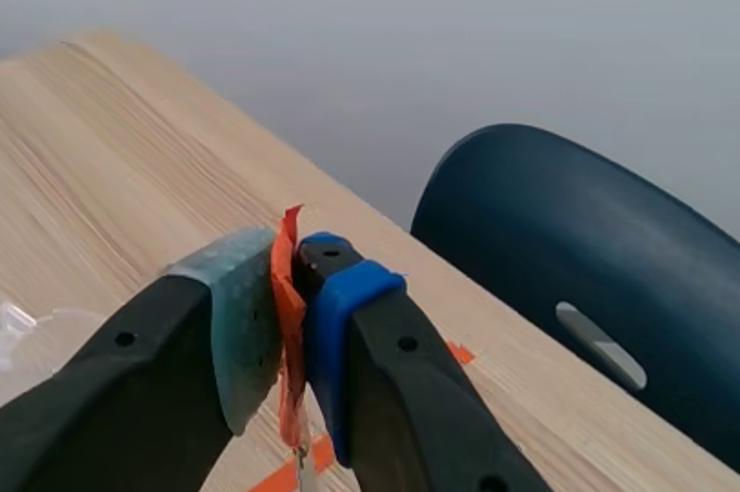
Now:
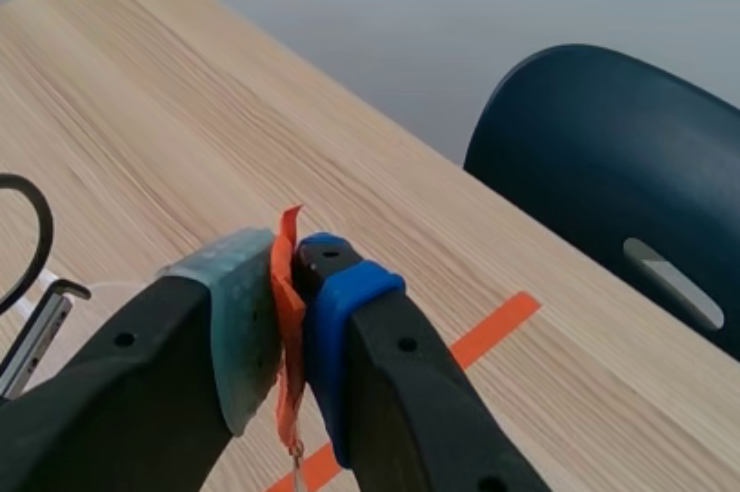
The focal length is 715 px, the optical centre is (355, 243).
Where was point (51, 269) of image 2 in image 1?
[10, 303]
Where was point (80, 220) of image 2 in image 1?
[41, 266]
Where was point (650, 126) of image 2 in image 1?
[577, 198]
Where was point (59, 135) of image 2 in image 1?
[25, 186]
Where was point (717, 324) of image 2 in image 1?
[640, 383]
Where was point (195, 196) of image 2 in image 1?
[153, 248]
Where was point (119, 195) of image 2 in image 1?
[80, 244]
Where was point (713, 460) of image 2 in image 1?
out of view
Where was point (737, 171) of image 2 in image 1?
[653, 240]
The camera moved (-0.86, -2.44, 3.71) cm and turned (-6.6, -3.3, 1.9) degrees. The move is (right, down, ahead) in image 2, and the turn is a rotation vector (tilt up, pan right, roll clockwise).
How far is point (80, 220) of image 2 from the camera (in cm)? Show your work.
Same point in image 1: (41, 266)
Lens distortion: small
Without the rotation = (41, 266) rotated by (6.6, 3.3, -1.9) degrees = (88, 193)
Parallax in y = 193 - 220 = -27 px
Pixels from centre = 193 - 243 = -50 px
Depth = (focal length * move down - pixels from centre * move ahead) / parallax = (715 * (-2.44) - (-50) * 3.71) / (-27) = (-1744.6 - (-185.5)) / (-27) = -1559.1 / (-27) = 57.7 cm
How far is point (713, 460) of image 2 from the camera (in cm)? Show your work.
Same point in image 1: out of view, so can't triangulate
Depth: about 44.4 cm
